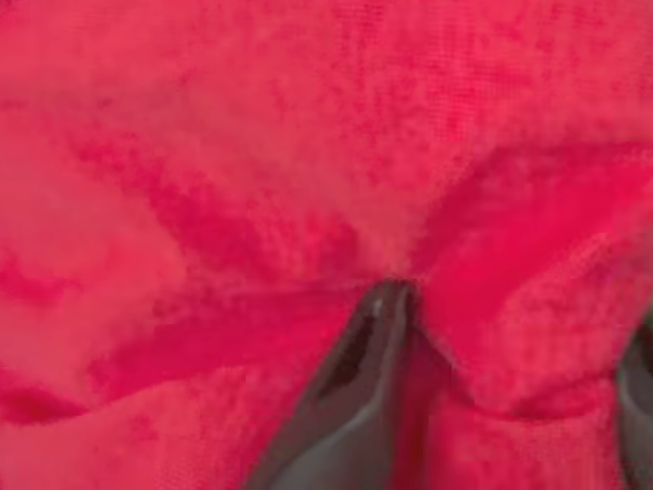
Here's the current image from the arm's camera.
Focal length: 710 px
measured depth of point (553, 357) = 8.3 cm
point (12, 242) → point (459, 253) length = 8.5 cm
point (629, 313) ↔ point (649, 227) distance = 1.2 cm
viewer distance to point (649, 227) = 7.7 cm
